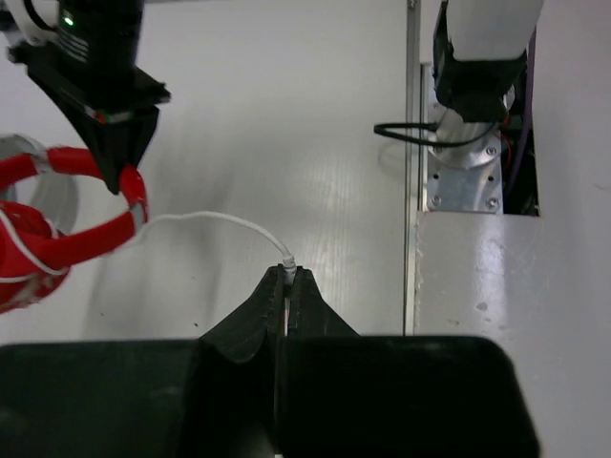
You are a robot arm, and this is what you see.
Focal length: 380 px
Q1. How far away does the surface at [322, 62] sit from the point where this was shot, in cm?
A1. 51.2 cm.

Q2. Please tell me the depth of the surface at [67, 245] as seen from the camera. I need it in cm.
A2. 25.0 cm.

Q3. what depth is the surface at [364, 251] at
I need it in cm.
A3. 42.7 cm.

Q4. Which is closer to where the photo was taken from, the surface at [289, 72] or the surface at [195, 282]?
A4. The surface at [195, 282].

